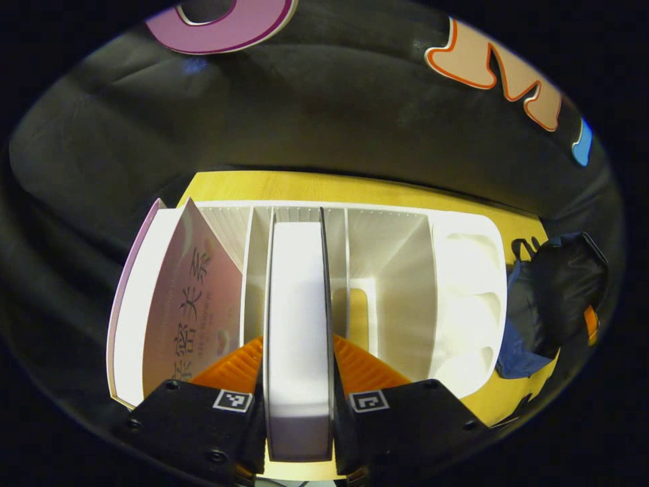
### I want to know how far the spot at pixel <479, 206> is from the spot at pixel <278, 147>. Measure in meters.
0.473

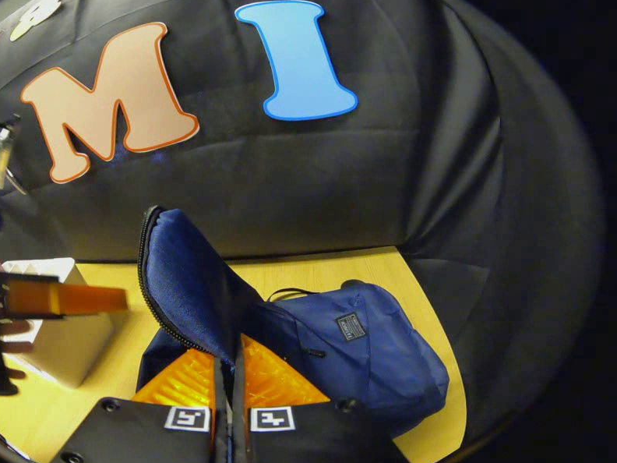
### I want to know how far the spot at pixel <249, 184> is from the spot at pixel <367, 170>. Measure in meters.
0.220

